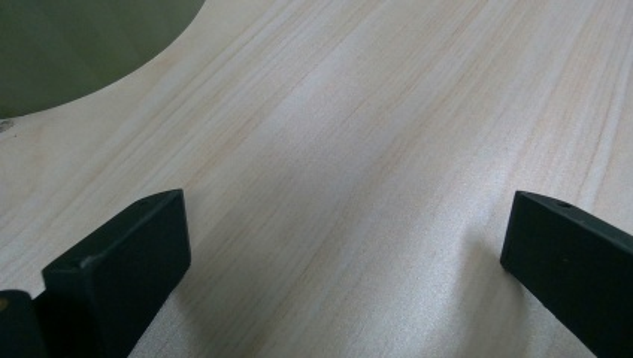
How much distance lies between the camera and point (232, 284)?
0.315ft

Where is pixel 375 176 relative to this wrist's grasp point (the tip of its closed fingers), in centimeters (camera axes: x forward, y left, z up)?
(0.1, -1.0, 0.3)

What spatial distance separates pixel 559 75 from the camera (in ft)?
0.43

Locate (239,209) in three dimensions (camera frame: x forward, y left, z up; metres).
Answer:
(0.107, 0.025, -0.010)

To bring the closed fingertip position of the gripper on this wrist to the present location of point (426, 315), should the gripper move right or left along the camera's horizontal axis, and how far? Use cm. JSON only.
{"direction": "right", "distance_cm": 2.2}

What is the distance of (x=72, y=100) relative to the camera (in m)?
0.13

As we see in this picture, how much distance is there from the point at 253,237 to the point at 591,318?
85mm

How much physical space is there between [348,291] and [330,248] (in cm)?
1.4

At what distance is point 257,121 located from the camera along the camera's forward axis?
0.401 feet

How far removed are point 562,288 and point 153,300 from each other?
0.09 m

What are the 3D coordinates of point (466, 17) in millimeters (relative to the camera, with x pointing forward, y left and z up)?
(148, -69, 75)

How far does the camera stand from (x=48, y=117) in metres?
0.12

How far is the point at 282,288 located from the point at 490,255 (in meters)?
0.07

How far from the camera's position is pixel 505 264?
0.319 feet

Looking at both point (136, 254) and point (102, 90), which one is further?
point (102, 90)

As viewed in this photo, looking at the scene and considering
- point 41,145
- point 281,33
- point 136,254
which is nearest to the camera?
point 136,254

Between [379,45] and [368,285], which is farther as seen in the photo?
[379,45]

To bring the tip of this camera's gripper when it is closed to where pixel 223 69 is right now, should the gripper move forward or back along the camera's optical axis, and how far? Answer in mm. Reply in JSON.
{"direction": "forward", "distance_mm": 22}

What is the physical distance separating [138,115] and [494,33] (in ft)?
0.51

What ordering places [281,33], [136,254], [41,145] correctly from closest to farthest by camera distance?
[136,254], [41,145], [281,33]

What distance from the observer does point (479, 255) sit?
3.94 inches

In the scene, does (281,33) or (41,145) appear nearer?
(41,145)

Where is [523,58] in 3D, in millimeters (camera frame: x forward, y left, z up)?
(137, -88, 51)

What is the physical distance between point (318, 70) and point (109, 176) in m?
0.09

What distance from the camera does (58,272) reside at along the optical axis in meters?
0.05

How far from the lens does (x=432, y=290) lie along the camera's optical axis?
96 mm

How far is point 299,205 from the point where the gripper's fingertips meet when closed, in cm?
1.7
